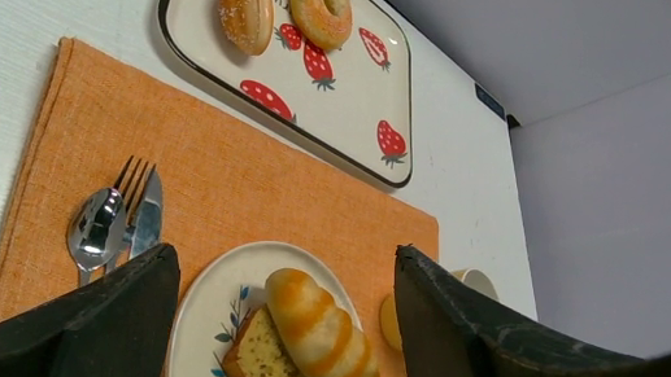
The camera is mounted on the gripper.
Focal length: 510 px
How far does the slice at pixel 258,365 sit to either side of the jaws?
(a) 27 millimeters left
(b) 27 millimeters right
a
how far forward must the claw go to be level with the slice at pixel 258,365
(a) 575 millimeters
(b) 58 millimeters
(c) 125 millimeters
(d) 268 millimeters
b
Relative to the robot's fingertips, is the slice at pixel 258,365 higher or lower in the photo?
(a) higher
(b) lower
b
